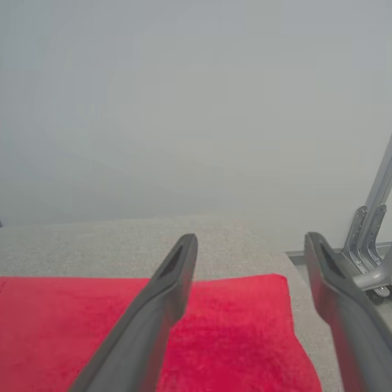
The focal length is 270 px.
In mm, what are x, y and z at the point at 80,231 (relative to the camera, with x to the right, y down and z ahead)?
(-149, 48, 381)

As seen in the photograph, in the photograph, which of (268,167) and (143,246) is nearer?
(143,246)

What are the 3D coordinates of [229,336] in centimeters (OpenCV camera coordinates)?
(1.9, 8.3, 15.4)

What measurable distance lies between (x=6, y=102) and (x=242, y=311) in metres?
0.60

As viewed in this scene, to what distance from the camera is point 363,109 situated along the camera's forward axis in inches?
23.54

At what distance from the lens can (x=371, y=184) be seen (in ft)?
2.28

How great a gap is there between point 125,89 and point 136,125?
7.1 cm

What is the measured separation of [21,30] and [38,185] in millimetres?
292

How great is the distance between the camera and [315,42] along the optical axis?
53.5 cm

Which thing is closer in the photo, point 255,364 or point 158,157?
point 255,364

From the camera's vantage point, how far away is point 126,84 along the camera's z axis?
0.57 m

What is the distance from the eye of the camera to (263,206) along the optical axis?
0.71m

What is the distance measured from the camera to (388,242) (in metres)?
0.73

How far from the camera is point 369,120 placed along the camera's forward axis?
610 mm

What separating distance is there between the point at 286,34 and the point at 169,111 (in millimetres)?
281

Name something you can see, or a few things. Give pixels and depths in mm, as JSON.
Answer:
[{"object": "garment", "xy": [34, 326], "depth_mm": 157}]

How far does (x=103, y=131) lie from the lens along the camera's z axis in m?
0.61

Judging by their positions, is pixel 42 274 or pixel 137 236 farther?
pixel 137 236
